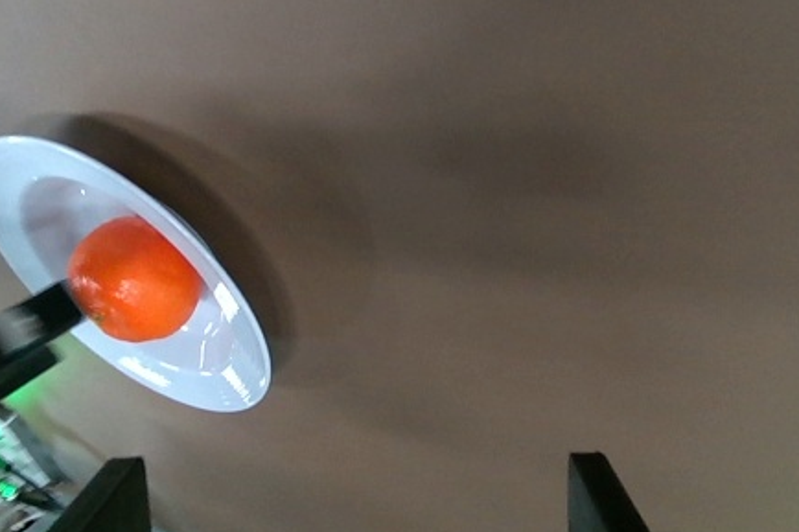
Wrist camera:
Q: how much do we shift the wrist sideways to center the fingers on the plate at (x=45, y=194)
A) 20.3 cm right
B) 20.3 cm left
A: B
Q: If the end effector travels 10 cm straight along where it's pointed, does it stop short of the plate at (x=45, y=194)?
A) No
B) Yes
A: B
Q: Estimate the straight-line distance from the gripper tips to the orange at (x=131, y=280).
A) 43.0 cm
B) 26.4 cm
C) 9.9 cm
D) 16.2 cm
A: B
